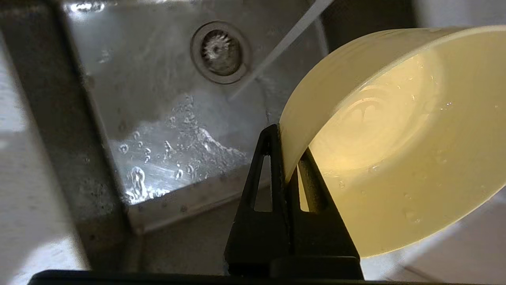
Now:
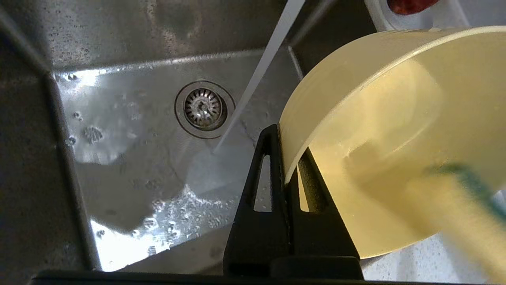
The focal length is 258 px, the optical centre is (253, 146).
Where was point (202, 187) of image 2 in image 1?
[216, 130]
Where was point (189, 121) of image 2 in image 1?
[204, 63]
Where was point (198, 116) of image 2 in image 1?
[214, 60]
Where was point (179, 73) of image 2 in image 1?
[196, 10]
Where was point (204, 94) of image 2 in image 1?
[221, 36]
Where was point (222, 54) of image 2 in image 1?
out of view
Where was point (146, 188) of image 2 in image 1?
[162, 127]
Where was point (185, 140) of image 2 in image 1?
[200, 83]
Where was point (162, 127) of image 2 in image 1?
[178, 67]
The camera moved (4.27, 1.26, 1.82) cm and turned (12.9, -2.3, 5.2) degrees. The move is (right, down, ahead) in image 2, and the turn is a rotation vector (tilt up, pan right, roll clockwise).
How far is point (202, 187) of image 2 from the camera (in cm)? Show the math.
Same point in image 1: (216, 130)
Lens distortion: small
With the camera's turn undone = (216, 130) rotated by (-12.9, 2.3, -5.2) degrees = (227, 191)
Disparity in x = 227 - 202 = 25 px
Pixels from centre = 227 - 253 = -26 px
Depth = (focal length * move right - pixels from centre * move ahead) / disparity = (258 * 4.27 - (-26) * 1.82) / 25 = (1101.66 - (-47.32)) / 25 = 1148.98 / 25 = 46.0 cm
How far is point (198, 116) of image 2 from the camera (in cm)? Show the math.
Same point in image 1: (214, 60)
Lens distortion: small
With the camera's turn undone = (214, 60) rotated by (-12.9, 2.3, -5.2) degrees = (221, 124)
Disparity in x = 221 - 198 = 23 px
Pixels from centre = 221 - 253 = -32 px
Depth = (focal length * move right - pixels from centre * move ahead) / disparity = (258 * 4.27 - (-32) * 1.82) / 23 = (1101.66 - (-58.24)) / 23 = 1159.9 / 23 = 50.4 cm
